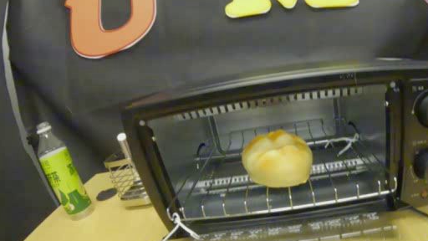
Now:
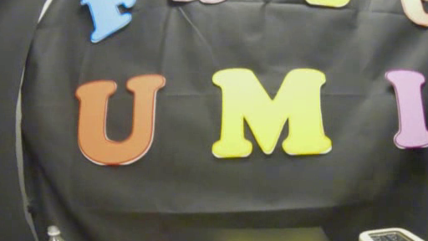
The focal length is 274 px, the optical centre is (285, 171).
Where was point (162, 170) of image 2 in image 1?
[170, 44]
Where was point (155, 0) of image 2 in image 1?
out of view
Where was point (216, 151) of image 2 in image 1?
[230, 12]
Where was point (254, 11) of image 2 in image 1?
out of view
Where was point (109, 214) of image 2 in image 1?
[113, 109]
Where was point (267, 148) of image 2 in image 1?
[288, 3]
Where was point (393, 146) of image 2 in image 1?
[424, 2]
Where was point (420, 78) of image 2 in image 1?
out of view
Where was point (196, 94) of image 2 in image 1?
out of view
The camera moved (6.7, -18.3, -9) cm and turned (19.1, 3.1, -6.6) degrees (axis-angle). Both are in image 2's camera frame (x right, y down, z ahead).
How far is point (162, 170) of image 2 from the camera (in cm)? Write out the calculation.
Same point in image 1: (170, 44)
Lens distortion: too large to triangulate
Depth ≈ 71.9 cm
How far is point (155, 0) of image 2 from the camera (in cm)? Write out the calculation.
Same point in image 1: out of view, so can't triangulate
Depth ≈ 73.1 cm
